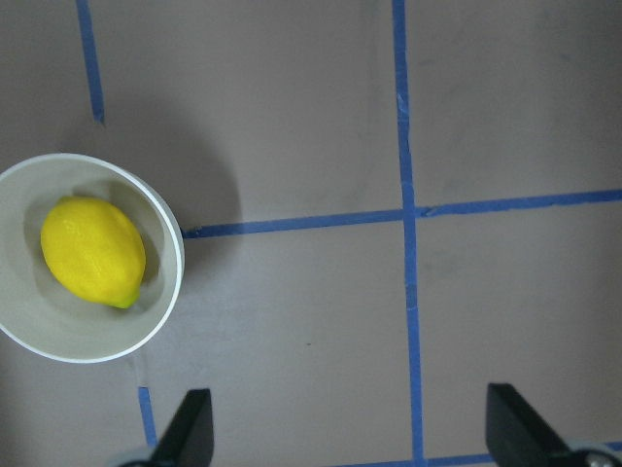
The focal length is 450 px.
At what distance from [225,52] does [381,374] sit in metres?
0.305

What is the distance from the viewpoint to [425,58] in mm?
356

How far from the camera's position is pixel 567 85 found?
0.360 m

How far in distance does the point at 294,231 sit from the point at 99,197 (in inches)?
6.41

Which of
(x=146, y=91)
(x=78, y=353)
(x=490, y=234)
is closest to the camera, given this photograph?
(x=78, y=353)

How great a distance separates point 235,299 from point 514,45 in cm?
30.9

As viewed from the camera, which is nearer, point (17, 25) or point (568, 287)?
point (17, 25)

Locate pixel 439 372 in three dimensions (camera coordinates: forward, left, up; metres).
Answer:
(0.407, -0.111, -0.128)

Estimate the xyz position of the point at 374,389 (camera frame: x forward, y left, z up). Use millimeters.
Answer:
(410, -53, -145)

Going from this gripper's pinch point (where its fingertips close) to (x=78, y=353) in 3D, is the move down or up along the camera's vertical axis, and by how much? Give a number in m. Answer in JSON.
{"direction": "down", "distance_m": 0.032}

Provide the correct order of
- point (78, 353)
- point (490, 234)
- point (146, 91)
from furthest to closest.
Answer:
point (490, 234) > point (146, 91) > point (78, 353)

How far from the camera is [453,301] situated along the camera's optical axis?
1.294 ft

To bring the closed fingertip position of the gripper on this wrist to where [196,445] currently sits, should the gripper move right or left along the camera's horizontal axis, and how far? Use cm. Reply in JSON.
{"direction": "left", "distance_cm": 4.5}

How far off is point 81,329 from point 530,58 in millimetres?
416

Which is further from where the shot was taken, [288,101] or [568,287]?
[568,287]

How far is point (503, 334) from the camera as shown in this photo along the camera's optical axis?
40.1cm

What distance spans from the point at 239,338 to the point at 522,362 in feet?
0.840

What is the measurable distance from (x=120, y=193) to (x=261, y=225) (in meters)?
0.118

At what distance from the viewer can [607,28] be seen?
1.153 ft

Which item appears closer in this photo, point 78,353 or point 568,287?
point 78,353

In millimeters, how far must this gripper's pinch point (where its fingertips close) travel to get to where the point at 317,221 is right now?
231

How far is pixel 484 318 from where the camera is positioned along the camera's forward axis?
15.65 inches

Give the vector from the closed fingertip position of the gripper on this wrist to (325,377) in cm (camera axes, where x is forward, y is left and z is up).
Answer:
(24.8, 0.3, -7.4)

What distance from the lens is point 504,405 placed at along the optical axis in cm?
13.1

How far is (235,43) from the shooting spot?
0.352 metres

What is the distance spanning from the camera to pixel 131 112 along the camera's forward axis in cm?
36.2

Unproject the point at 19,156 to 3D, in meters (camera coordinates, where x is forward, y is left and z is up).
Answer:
(0.369, 0.245, 0.061)
